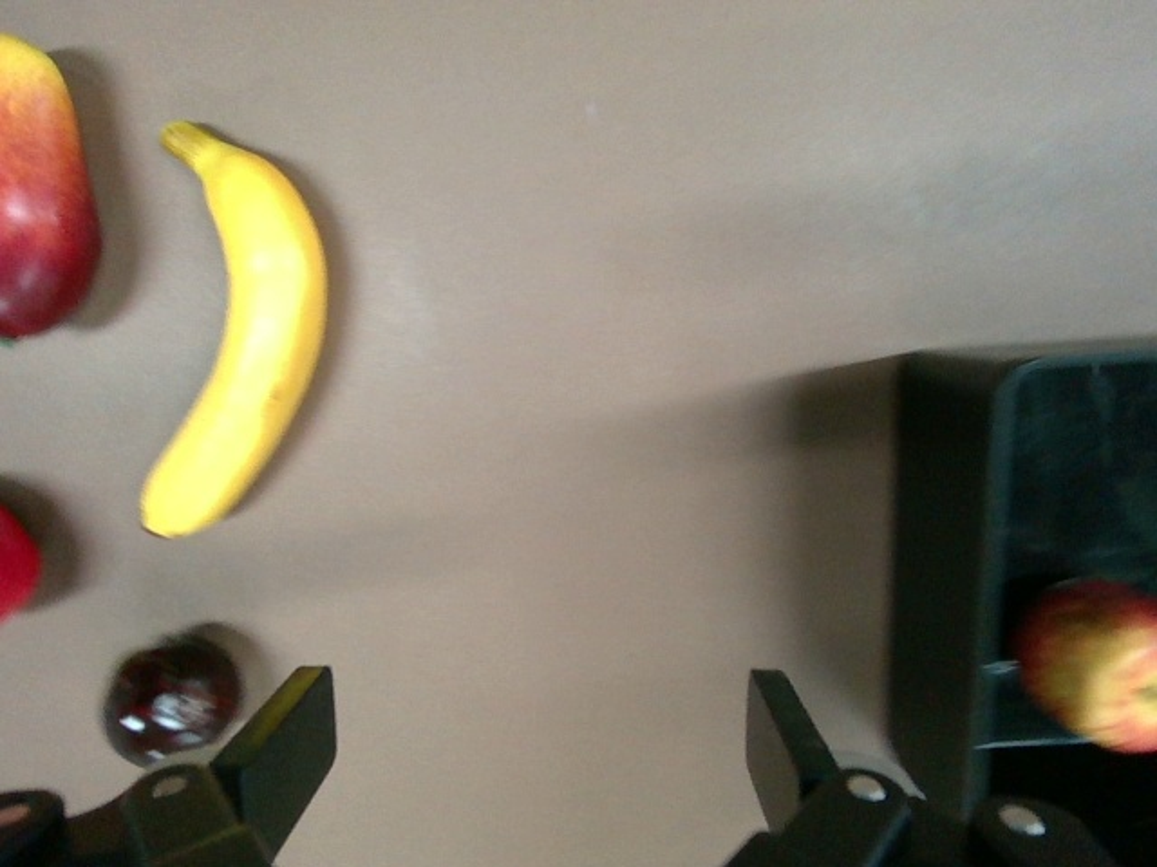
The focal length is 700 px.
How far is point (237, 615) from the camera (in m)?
0.369
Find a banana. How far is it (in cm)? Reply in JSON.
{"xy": [230, 432], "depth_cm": 30.9}
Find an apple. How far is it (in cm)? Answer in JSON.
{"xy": [1087, 636], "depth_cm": 31.2}
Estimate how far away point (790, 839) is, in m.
0.086
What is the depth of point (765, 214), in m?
0.321
